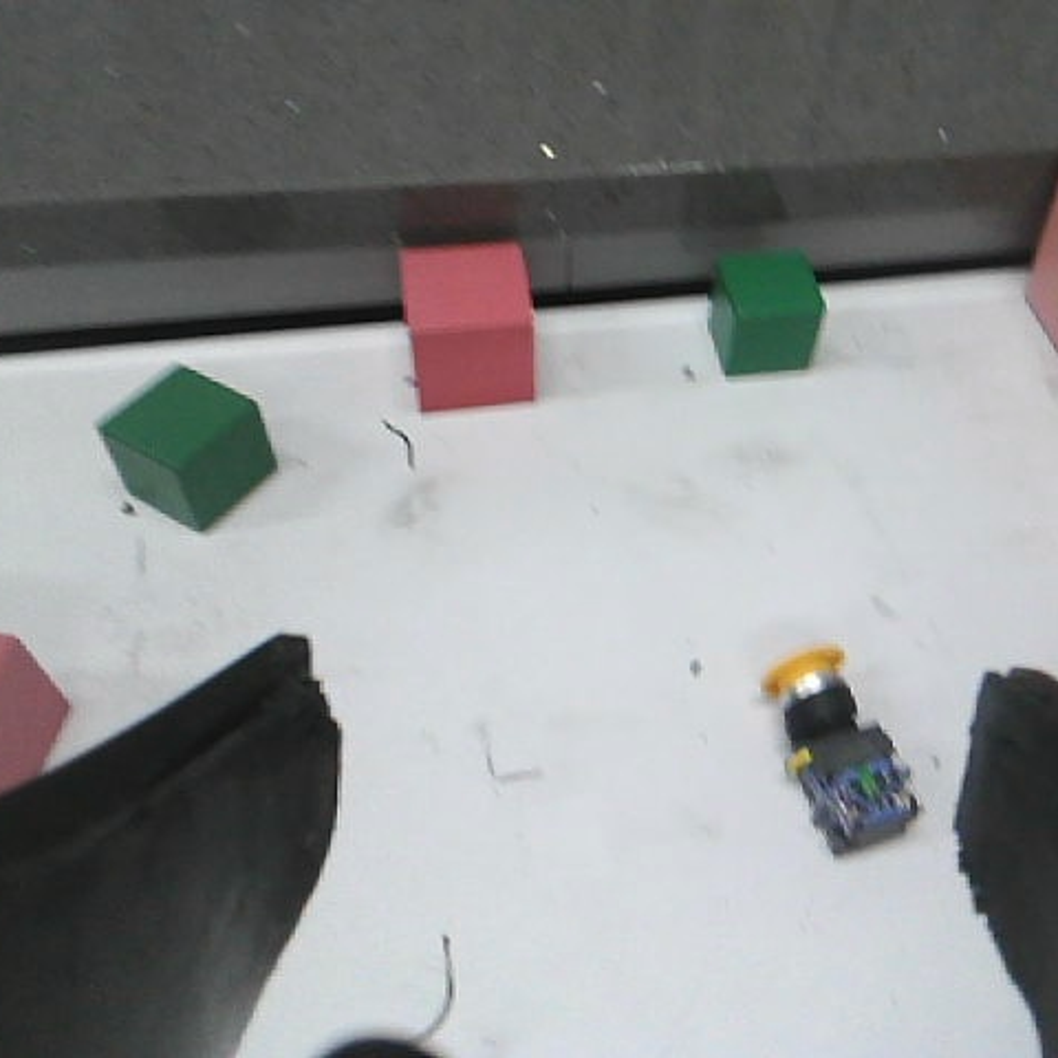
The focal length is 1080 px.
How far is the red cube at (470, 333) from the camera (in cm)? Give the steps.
Real size ≈ 7.8 cm
Edge pixels: (463, 245), (476, 403)
Apparent size = √((476 − 463)² + (403 − 245)²) = 159 px
Depth = focal length × real size ÷ apparent size = 1080 × 7.8 ÷ 159 = 53.0 cm
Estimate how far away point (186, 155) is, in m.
0.514
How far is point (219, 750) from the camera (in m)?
0.088
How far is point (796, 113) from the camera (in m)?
0.579
